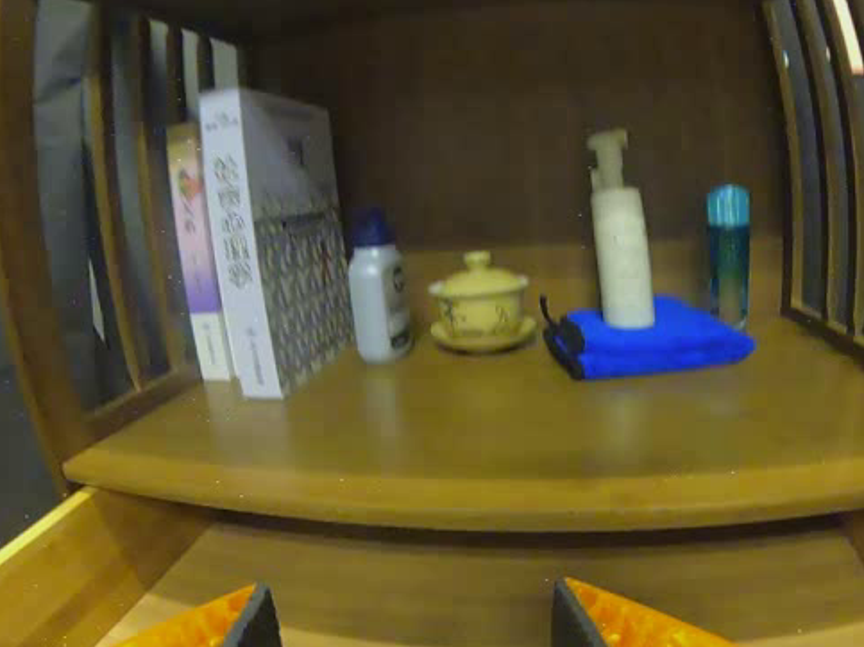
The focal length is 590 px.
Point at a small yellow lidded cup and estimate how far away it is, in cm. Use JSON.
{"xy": [482, 304], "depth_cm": 43.6}
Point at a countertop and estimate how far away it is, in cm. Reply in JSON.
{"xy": [530, 447], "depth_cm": 29.3}
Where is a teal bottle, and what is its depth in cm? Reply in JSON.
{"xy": [727, 251], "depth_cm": 41.0}
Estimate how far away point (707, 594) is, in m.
0.28
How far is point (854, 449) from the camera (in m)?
0.23
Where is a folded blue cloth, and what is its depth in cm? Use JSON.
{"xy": [648, 344], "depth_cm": 38.2}
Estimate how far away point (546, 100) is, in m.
0.49
